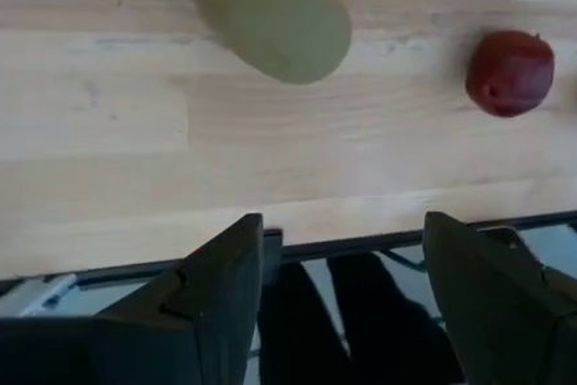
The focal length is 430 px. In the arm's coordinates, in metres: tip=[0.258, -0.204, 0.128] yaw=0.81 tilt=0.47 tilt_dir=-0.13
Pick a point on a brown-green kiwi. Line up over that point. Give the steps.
Brown-green kiwi: at (270, 5)
Spot straight below the gripper: (265, 63)
Error right in the image ~ 0.003 m
Error up in the image ~ 0.024 m
Image right, in the arm's axes = (cos(yaw), sin(yaw)) = (cos(0.81), sin(0.81)) = (0.689, 0.724)
Image up, in the arm's axes = (-sin(yaw), cos(yaw)) = (-0.724, 0.689)
Move = error right * image right + error up * image up = 0.003 * (0.689, 0.724) + 0.024 * (-0.724, 0.689) = (-0.015, 0.019) m
Target = tip + move = (0.258, -0.204) + (-0.015, 0.019) = (0.243, -0.185) m
Distance to move = sqrt((-0.015)**2 + 0.019**2) = 0.024 m
Lined up already (within 0.02 m)? 0.024 >= 0.02, so no
